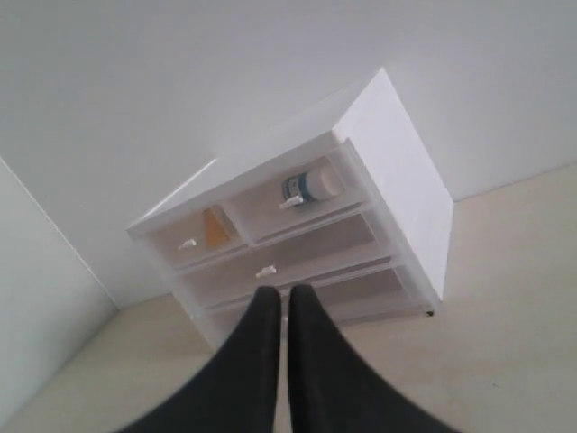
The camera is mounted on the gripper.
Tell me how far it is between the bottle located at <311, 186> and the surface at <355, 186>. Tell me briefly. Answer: I get 4.9 centimetres.
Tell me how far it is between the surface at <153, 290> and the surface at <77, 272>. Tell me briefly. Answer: I get 22.2 centimetres.
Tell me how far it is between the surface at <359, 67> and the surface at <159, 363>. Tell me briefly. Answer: I get 58.2 centimetres.
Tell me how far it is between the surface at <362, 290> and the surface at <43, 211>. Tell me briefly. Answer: I get 87.2 centimetres.
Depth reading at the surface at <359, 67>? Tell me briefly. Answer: Its depth is about 65.7 centimetres.
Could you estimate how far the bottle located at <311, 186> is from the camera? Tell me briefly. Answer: Its depth is about 48.9 centimetres.
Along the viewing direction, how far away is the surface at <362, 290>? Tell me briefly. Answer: The depth is 54.7 centimetres.
